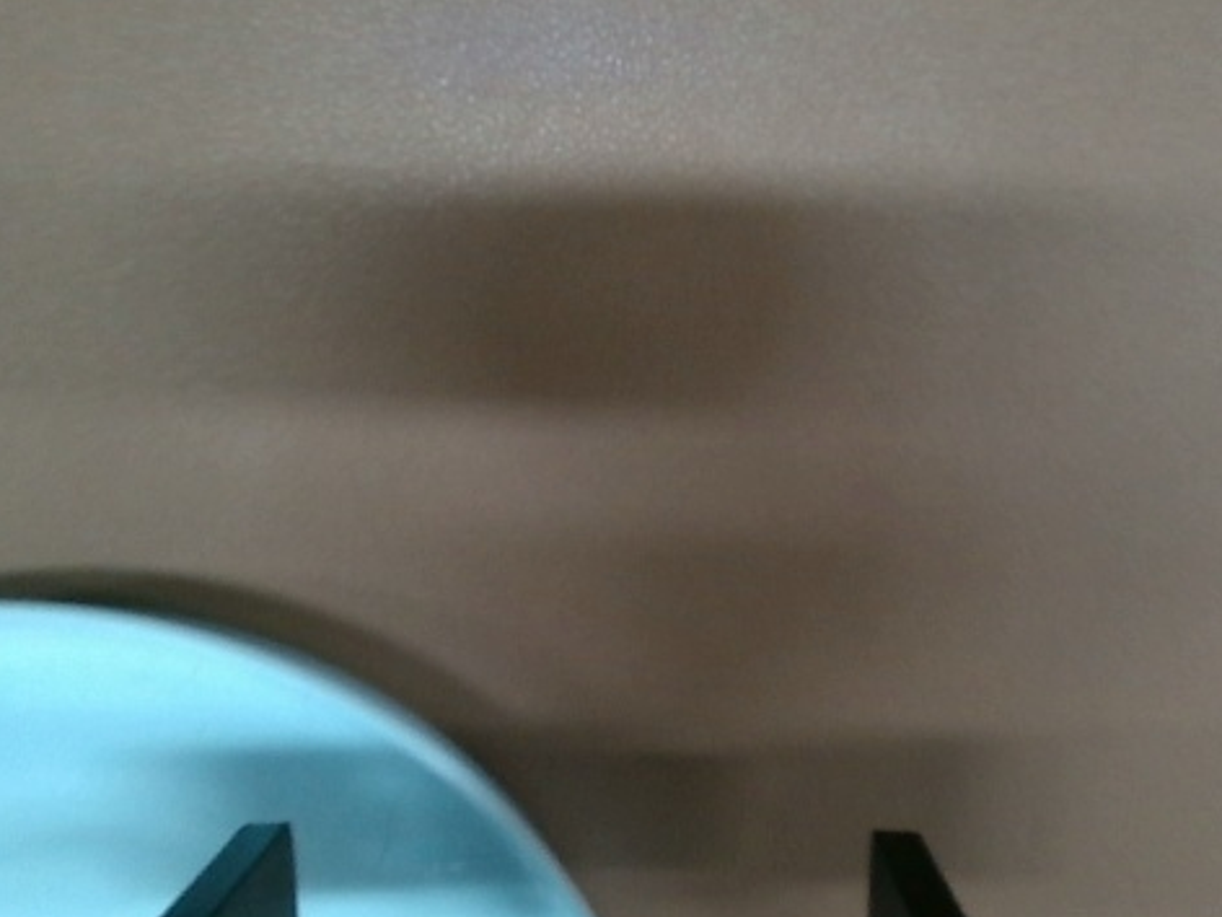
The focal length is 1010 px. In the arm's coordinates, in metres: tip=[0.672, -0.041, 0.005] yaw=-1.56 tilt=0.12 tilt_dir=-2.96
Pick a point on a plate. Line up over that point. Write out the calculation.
Plate: at (135, 850)
Spot straight below the gripper: (594, 838)
Error right in the picture ≈ -0.074 m
Error up in the picture ≈ 0.003 m
Picture right, in the arm's axes = (cos(yaw), sin(yaw)) = (cos(-1.56), sin(-1.56)) = (0.011, -1.000)
Picture up, in the arm's axes = (-sin(yaw), cos(yaw)) = (1.000, 0.011)
Move = error right × picture right + error up × picture up = -0.074 × (0.011, -1.000) + 0.003 × (1.000, 0.011) = (0.002, 0.074) m
New position = tip + move = (0.672, -0.041) + (0.002, 0.074) = (0.674, 0.033) m
Length of the move = √(0.002² + 0.074²) = 0.074 m
Already lined up (within 0.02 m)? 0.074 ≥ 0.02, so no
